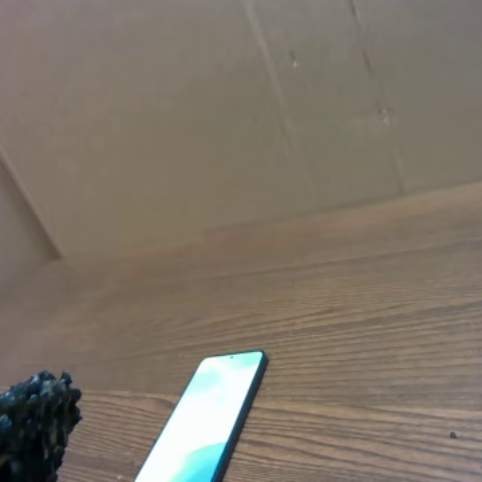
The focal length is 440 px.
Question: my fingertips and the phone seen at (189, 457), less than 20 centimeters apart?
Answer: No

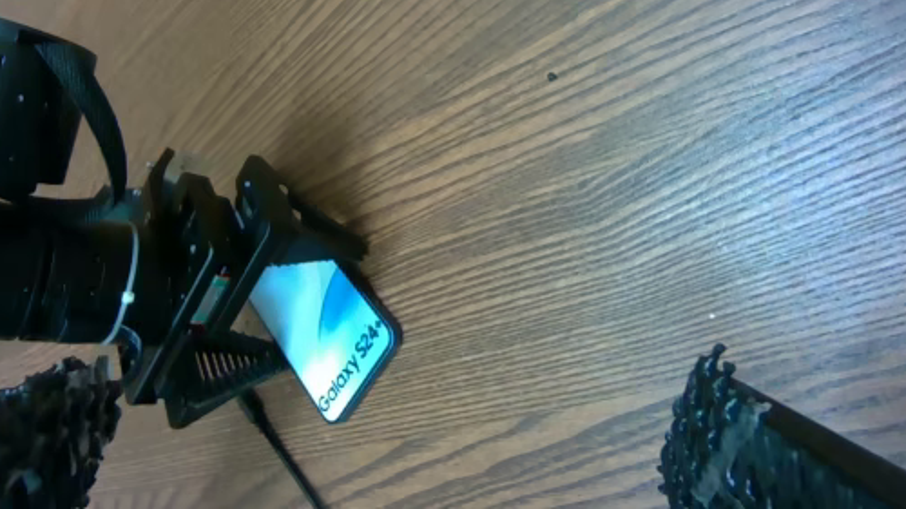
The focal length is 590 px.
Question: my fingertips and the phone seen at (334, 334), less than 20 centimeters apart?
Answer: No

